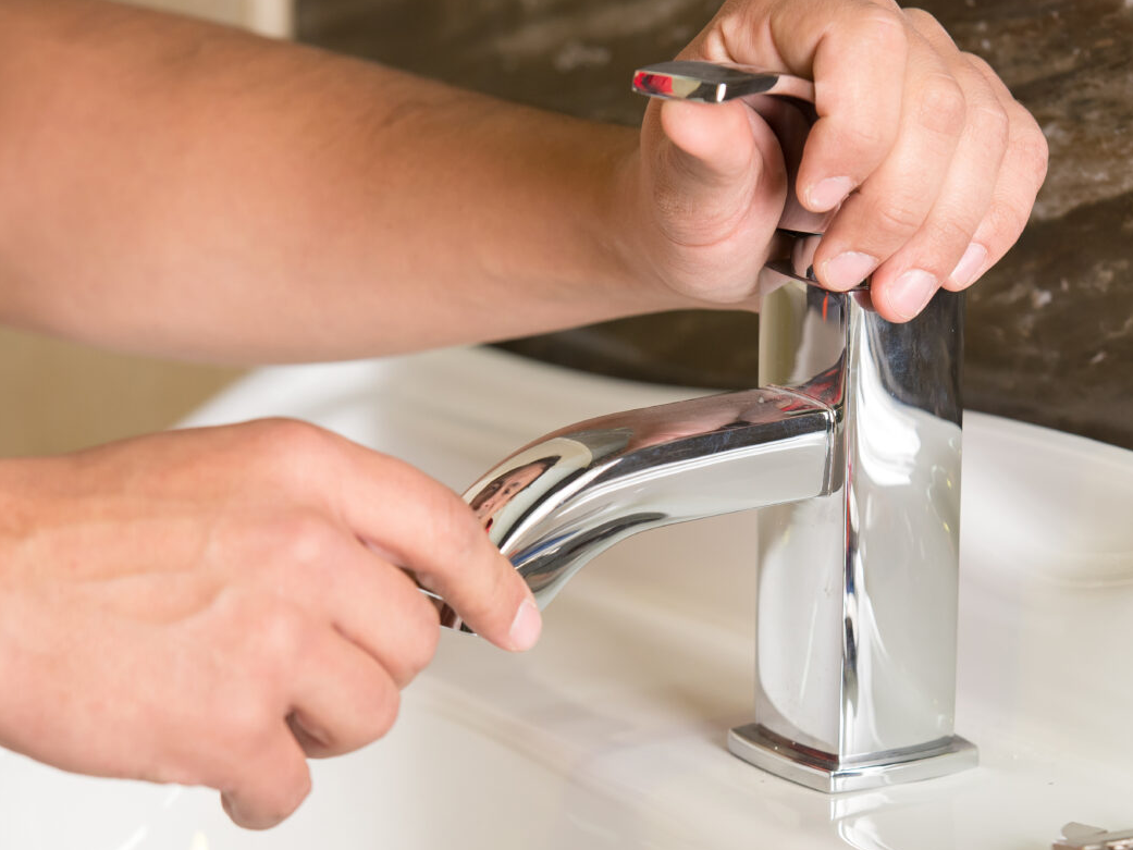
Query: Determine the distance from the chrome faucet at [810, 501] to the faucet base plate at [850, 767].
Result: 3.0 in
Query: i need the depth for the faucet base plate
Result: 27.8 in
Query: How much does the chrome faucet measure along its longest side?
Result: 7.9 in
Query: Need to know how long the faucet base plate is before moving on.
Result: 2.8 in
